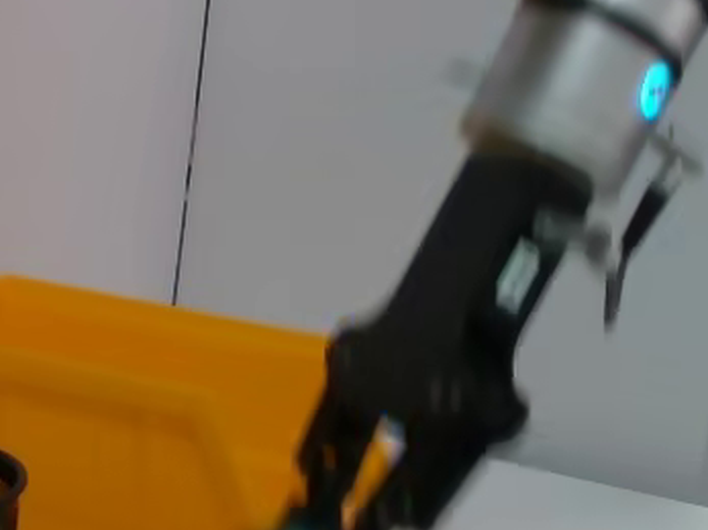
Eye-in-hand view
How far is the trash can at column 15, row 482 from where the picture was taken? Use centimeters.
38.5
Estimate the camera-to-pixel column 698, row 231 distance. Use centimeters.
83.3
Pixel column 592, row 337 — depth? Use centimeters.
85.7
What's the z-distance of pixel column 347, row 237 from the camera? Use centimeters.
90.4
